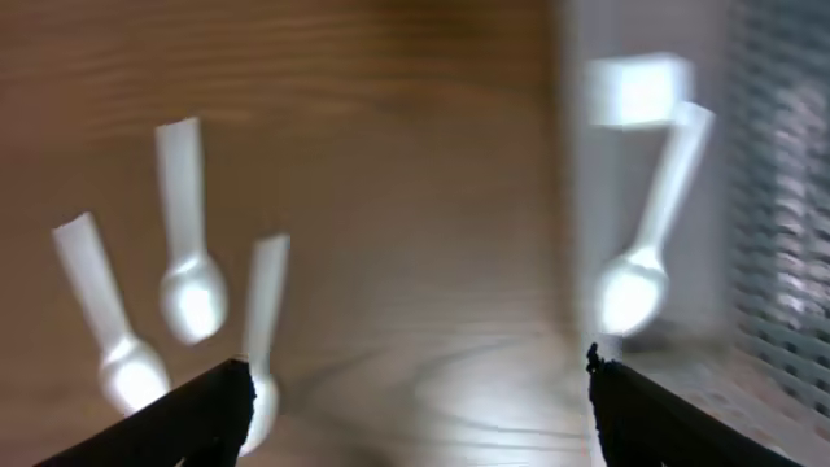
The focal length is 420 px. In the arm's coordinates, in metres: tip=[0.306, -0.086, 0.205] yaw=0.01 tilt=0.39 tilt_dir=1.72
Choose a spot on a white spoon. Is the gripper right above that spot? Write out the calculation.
White spoon: at (195, 297)
Spot straight below the gripper: (432, 259)
Offset right in the image ≈ -0.184 m
Offset up in the image ≈ -0.033 m
Image right, in the arm's axes = (cos(yaw), sin(yaw)) = (cos(0.01), sin(0.01)) = (1.000, 0.010)
Image up, in the arm's axes = (-sin(yaw), cos(yaw)) = (-0.010, 1.000)
Move = offset right × image right + offset up × image up = -0.184 × (1.000, 0.010) + (-0.033) × (-0.010, 1.000) = (-0.184, -0.035) m
Goal = tip + move = (0.306, -0.086) + (-0.184, -0.035) = (0.122, -0.121) m
Distance to move = √((-0.184)² + (-0.035)²) = 0.187 m
Lined up (within 0.02 m)? 0.187 ≥ 0.02, so no
